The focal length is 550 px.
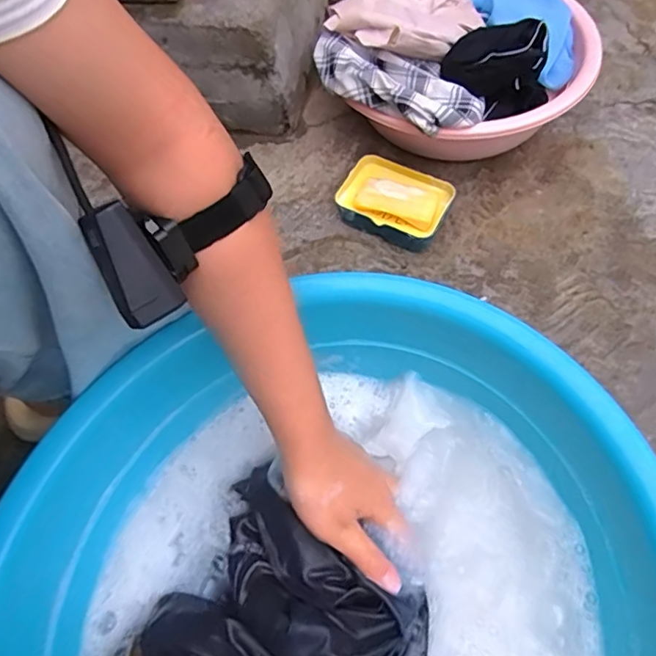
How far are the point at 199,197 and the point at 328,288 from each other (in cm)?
16.7

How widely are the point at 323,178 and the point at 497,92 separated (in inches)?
10.01

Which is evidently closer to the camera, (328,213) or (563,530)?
(563,530)

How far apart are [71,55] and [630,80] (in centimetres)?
77.7

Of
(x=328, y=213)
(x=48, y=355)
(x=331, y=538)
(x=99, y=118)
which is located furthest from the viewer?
(x=328, y=213)

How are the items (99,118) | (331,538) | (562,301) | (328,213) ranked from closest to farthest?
(99,118) < (331,538) < (562,301) < (328,213)

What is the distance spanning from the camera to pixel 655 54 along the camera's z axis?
0.75m

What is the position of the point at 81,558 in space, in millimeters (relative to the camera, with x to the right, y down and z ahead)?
(-178, 163, 459)

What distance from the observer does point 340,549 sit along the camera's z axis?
41.3cm

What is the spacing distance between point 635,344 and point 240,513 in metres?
0.43

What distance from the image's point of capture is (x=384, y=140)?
739 mm

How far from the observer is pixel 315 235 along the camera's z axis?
2.258ft

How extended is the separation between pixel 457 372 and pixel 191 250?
25.2cm

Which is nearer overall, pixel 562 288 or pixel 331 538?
pixel 331 538

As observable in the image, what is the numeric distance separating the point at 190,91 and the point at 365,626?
0.37 metres

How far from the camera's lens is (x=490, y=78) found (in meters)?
0.60

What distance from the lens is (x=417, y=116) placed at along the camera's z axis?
1.889ft

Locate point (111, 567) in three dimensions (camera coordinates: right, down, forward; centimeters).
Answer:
(-16.4, 17.9, 48.2)

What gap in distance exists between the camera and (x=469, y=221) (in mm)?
670

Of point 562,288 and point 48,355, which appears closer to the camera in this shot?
point 48,355

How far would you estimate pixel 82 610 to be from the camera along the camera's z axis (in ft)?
1.52

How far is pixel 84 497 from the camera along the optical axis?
459 millimetres

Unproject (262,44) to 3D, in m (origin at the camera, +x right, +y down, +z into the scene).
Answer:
(-0.080, -0.351, 0.636)
